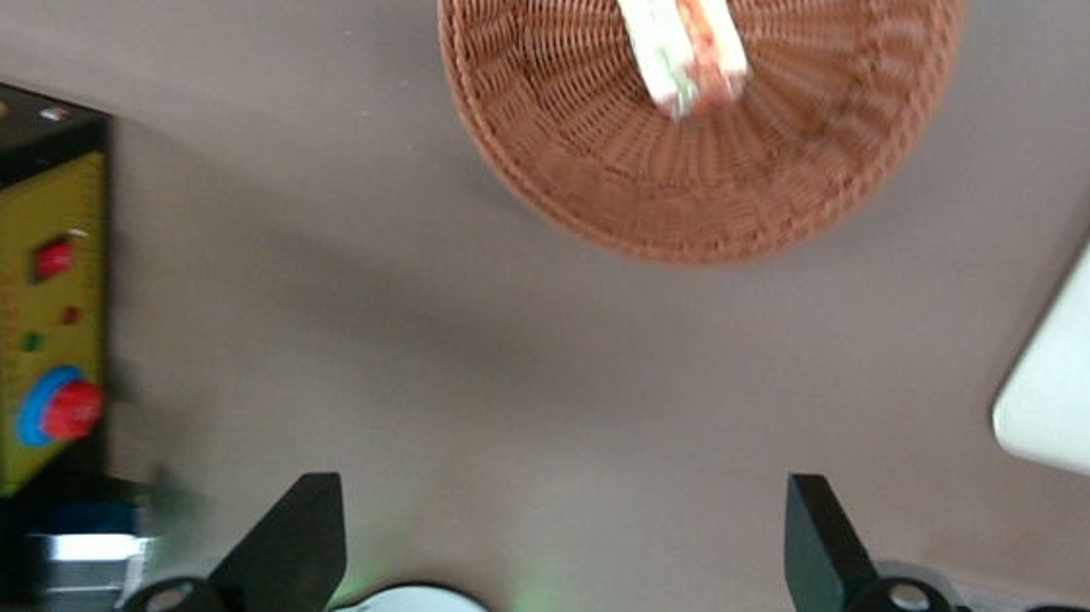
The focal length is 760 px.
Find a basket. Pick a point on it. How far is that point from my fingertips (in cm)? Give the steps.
Where the fingertips would meet: pixel (571, 484), depth: about 16.3 cm
Basket: pixel (527, 59), depth: about 48.4 cm
Ahead = object depth - fingertip depth = 48.4 - 16.3 = 32.1 cm
Right of the fingertips: about -5.2 cm
Down from the fingertips: about -17.1 cm
Distance = sqrt(ahead^2 + right^2 + down^2) = sqrt(32.1^2 + (-5.2)^2 + (-17.1)^2) = 36.7 cm
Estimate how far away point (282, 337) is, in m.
0.58
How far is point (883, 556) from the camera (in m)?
0.65
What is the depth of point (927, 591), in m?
0.10
